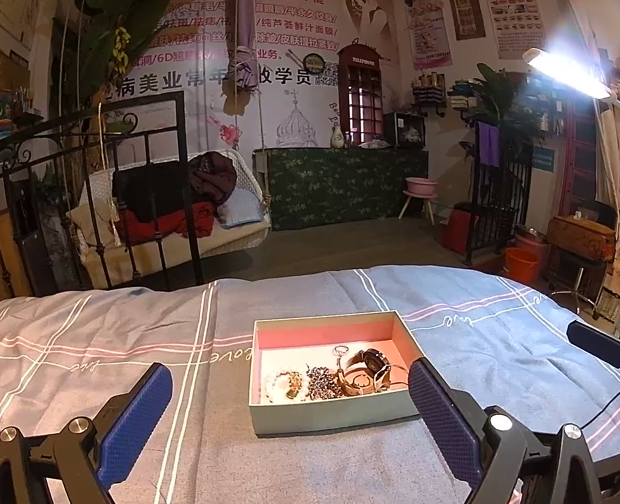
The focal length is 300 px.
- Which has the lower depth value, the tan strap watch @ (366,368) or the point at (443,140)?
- The tan strap watch @ (366,368).
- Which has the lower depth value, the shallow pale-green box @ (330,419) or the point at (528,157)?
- The shallow pale-green box @ (330,419).
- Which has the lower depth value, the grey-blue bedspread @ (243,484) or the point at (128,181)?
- The grey-blue bedspread @ (243,484).
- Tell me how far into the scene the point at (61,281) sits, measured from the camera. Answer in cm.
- 142.6 centimetres.
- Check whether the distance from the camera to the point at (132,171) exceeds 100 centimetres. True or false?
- True.
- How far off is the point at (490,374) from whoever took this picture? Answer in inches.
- 12.7 inches.
